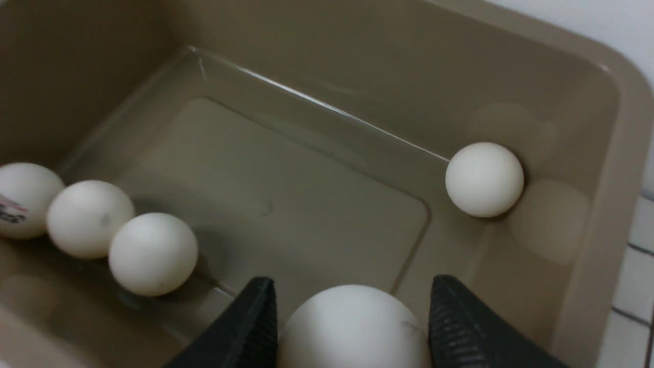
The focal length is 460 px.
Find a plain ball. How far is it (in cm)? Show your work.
Location: (153, 252)
Edges: (122, 228), (184, 281)
Size in pixels = sqrt((184 - 122)^2 + (281 - 228)^2) = 82 px
Real size: about 3.9 cm
Distance from the camera = focal length * real size / size in pixels = 460 * 3.9 / 82 = 21.9 cm
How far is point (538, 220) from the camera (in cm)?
21.7
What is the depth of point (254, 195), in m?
0.276
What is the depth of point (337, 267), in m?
0.253
